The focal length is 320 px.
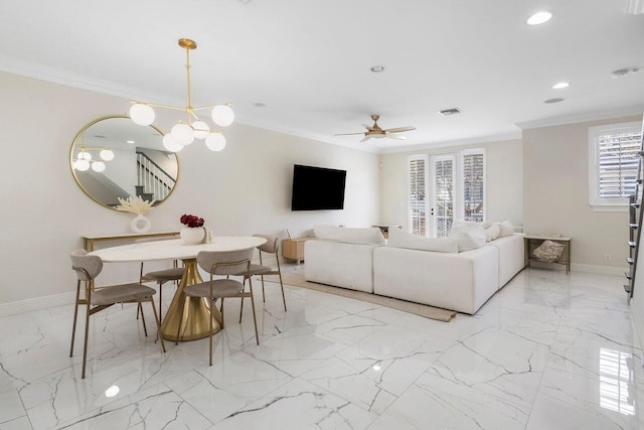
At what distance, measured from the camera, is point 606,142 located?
16.8ft

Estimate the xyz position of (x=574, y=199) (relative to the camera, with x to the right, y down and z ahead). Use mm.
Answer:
(4156, -249, 5344)

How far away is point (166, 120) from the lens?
446cm

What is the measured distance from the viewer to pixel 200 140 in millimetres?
4855

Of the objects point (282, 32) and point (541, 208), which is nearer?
point (282, 32)

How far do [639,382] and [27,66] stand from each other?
19.1 feet

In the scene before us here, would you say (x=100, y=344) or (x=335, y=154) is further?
(x=335, y=154)

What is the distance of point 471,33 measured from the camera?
2.76 metres

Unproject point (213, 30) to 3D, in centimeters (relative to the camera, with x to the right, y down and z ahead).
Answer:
(-90, -153, 270)

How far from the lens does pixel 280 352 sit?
2490mm

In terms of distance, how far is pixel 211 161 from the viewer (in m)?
4.96

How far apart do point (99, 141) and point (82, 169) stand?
389mm

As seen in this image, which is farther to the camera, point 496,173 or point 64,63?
point 496,173

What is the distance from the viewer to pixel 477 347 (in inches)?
100

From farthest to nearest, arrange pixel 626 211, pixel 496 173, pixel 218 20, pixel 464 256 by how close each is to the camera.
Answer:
pixel 496 173 → pixel 626 211 → pixel 464 256 → pixel 218 20

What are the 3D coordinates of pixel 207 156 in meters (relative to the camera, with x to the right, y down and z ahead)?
(-1.73, -0.88, 4.91)

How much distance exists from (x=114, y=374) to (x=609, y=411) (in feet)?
9.92

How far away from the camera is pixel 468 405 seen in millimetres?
1834

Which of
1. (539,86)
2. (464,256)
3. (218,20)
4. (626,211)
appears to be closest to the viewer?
(218,20)

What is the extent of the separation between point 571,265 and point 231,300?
547 centimetres

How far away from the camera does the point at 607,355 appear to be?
2.40m

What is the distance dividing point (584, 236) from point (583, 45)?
3.54 meters

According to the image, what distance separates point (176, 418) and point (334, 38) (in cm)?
298
